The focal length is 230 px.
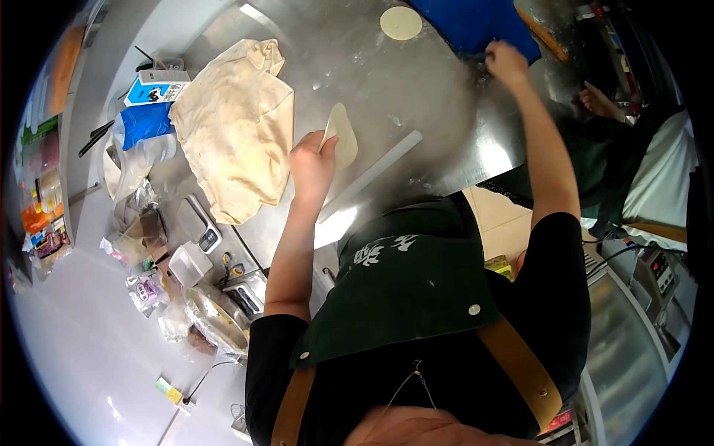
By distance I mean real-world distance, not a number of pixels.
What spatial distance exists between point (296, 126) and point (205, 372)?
1.178 m

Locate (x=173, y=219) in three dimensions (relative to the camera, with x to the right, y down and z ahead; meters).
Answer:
(-0.733, -0.023, 0.711)

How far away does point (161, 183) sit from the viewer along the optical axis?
66.0 cm

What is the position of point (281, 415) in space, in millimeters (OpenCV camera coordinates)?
(-77, 197, 167)

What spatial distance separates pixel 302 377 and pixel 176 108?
0.815 m

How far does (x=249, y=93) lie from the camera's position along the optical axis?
475 mm

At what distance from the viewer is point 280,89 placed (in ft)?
1.499

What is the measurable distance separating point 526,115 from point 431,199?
296mm

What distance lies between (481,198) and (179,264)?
1644 millimetres

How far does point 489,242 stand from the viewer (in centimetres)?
136.3

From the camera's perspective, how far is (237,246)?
68.4 cm

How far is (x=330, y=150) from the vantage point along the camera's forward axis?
1.147 feet

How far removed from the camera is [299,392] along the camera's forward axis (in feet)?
0.610

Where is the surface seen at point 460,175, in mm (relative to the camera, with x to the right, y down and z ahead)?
(249, -118, 492)

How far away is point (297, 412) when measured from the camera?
16.7 cm

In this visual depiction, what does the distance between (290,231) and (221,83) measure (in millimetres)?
460

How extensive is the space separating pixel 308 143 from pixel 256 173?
30.3 cm

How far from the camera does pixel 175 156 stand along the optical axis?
58.6cm
